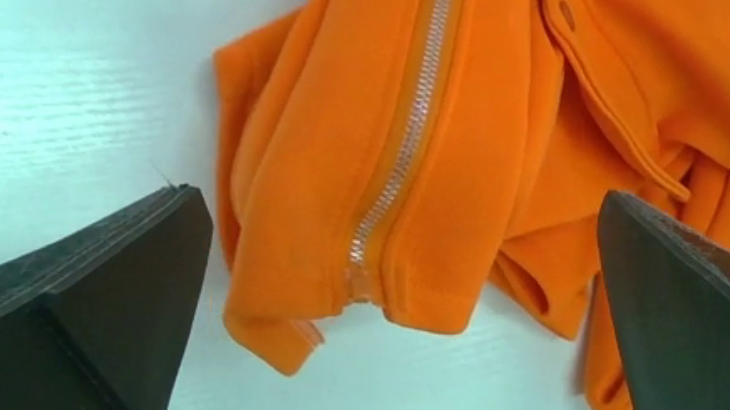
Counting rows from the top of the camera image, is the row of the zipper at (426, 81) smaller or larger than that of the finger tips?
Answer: Smaller.
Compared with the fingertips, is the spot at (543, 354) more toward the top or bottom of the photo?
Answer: Bottom.
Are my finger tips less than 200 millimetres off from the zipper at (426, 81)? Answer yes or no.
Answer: Yes.
